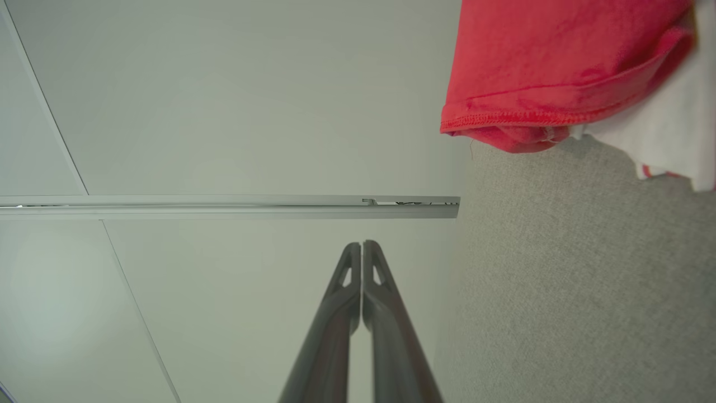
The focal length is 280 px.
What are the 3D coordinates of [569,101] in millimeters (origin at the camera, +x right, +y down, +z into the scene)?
(87, -51, 110)

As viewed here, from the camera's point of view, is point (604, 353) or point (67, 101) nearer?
point (604, 353)

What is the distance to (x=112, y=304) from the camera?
82.6 cm

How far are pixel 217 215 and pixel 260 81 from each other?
0.356 meters

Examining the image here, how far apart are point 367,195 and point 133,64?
1.976 feet

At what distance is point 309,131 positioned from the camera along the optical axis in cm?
66.3

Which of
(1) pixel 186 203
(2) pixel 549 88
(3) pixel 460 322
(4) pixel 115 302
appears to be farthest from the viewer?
(4) pixel 115 302

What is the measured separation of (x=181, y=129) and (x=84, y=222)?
0.381 m

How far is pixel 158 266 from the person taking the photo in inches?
31.66

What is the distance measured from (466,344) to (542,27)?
332 mm

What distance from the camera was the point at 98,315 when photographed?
33.30 inches

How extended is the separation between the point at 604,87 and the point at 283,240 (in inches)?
29.97

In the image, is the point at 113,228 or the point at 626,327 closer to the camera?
the point at 626,327

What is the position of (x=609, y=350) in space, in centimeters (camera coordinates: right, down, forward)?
(13.8, 6.8, 14.3)

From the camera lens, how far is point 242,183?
721 millimetres

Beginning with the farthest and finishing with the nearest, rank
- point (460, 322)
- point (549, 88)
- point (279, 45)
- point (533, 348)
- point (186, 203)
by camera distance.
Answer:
point (186, 203), point (279, 45), point (460, 322), point (533, 348), point (549, 88)

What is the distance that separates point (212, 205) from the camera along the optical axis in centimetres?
72.4

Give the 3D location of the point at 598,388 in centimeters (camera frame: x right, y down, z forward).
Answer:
(13.8, 9.3, 14.9)

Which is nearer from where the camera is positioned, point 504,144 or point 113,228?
point 504,144

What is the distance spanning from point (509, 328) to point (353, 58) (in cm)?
58.9

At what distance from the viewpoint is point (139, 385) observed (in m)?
0.991

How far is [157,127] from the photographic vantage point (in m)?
0.649

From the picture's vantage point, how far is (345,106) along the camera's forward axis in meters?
0.635
